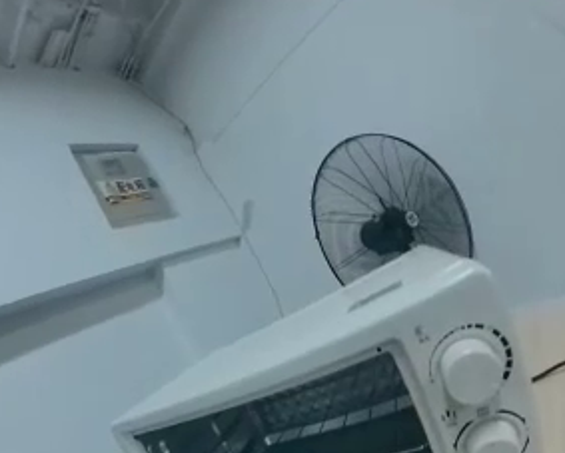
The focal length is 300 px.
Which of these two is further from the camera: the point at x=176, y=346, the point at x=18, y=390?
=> the point at x=176, y=346
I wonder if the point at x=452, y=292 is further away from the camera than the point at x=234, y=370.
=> no
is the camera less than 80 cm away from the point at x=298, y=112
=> no
